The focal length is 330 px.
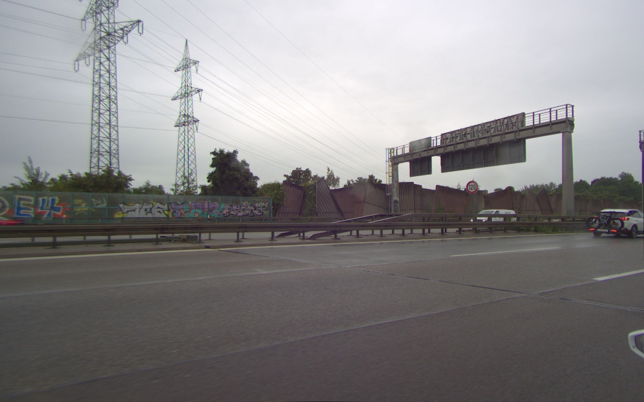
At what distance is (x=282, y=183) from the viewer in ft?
118

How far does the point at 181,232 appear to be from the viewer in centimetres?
1163

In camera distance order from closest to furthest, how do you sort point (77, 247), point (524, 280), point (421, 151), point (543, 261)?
point (524, 280) → point (543, 261) → point (77, 247) → point (421, 151)

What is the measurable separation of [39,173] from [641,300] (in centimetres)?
3937

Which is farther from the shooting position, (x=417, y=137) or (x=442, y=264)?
(x=417, y=137)

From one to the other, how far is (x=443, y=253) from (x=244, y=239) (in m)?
6.71

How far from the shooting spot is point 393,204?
4143 cm

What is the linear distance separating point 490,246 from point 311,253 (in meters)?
6.90

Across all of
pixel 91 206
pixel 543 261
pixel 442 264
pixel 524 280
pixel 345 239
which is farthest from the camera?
pixel 91 206

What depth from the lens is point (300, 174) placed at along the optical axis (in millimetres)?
42911

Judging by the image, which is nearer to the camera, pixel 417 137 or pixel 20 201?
pixel 20 201

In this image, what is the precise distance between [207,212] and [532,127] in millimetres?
28650

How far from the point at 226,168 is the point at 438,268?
31715 millimetres

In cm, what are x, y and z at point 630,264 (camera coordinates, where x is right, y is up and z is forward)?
(796, -152, 861)

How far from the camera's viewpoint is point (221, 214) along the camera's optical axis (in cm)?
3015

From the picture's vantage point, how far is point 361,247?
10.9 meters

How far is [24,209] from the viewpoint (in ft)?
80.4

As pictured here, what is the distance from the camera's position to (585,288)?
5.94 m

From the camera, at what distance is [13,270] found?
663 centimetres

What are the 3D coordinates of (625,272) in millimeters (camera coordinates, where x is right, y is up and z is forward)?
(6947, -1528, 7616)

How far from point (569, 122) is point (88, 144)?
56.5 meters

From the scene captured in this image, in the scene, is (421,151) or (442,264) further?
(421,151)

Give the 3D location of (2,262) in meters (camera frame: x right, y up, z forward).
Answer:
(-7.13, -1.26, 7.31)
